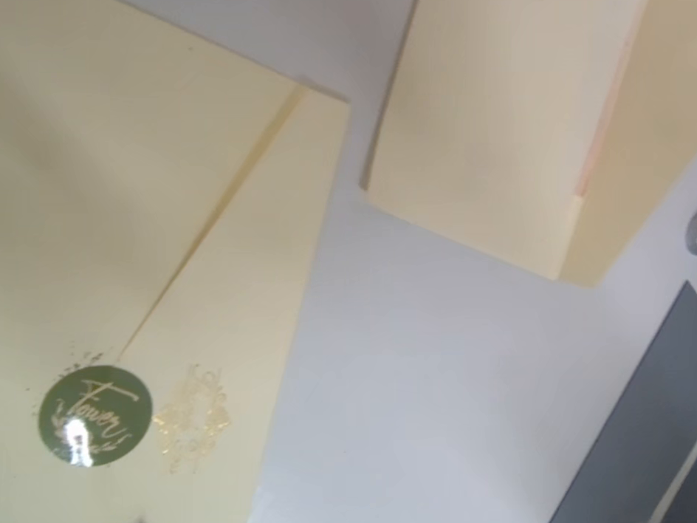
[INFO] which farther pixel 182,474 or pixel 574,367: pixel 574,367
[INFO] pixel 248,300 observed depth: 17.4 cm
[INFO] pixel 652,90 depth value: 22.6 cm
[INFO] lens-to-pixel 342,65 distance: 17.4 cm
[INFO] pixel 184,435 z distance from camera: 17.3 cm
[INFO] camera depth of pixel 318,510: 19.7 cm
